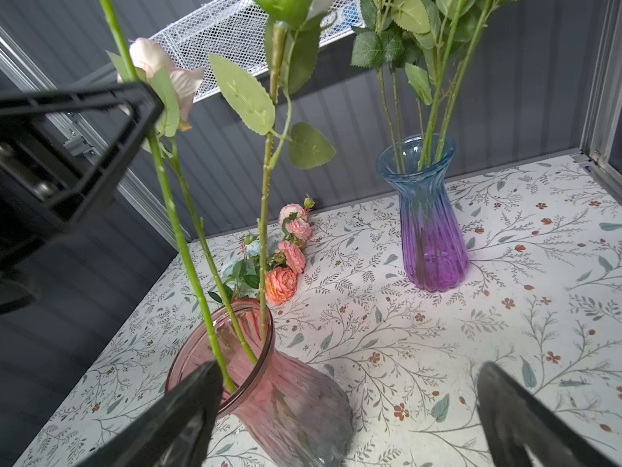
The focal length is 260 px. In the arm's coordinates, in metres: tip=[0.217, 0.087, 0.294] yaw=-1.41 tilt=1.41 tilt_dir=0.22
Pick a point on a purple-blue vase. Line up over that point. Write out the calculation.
Purple-blue vase: at (434, 250)
Where the gripper would land: below the picture
Gap right in the picture ≈ 0.065 m
Gap up in the picture ≈ 0.240 m
Picture right, in the arm's axes = (cos(yaw), sin(yaw)) = (cos(-1.41), sin(-1.41)) = (0.160, -0.987)
Picture up, in the arm's axes = (-sin(yaw), cos(yaw)) = (0.987, 0.160)
Move = gap right × picture right + gap up × picture up = 0.065 × (0.160, -0.987) + 0.240 × (0.987, 0.160) = (0.247, -0.026) m
Goal = tip + move = (0.217, 0.087) + (0.247, -0.026) = (0.464, 0.061) m
Distance to move = √(0.247² + (-0.026)²) = 0.248 m
Lined up to begin with (within 0.02 m)? 0.248 ≥ 0.02, so no
